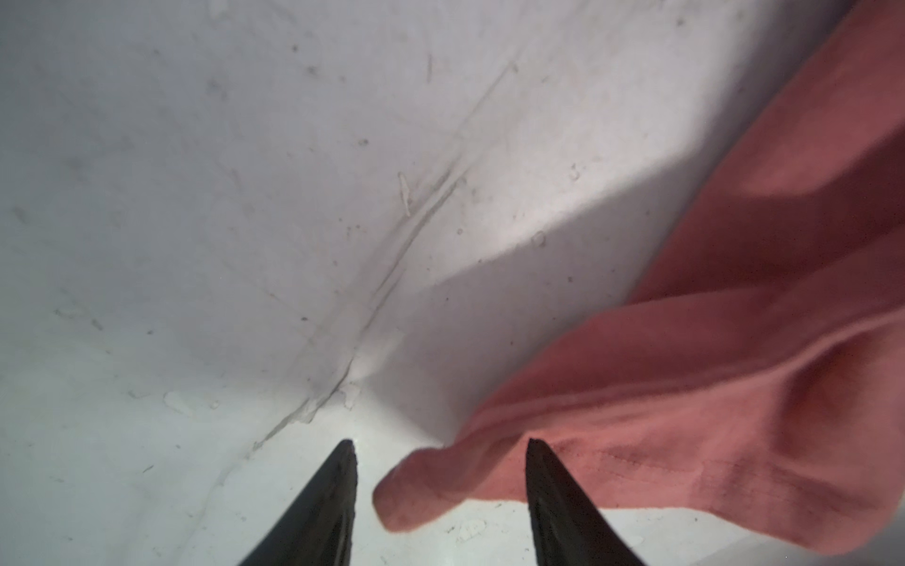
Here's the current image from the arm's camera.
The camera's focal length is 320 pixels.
<question>Work out how far the gripper fingertips are from the red cloth at <730, 439>.</question>
<answer>The distance separating the red cloth at <730, 439> from the fingertips is 4.4 in.</answer>
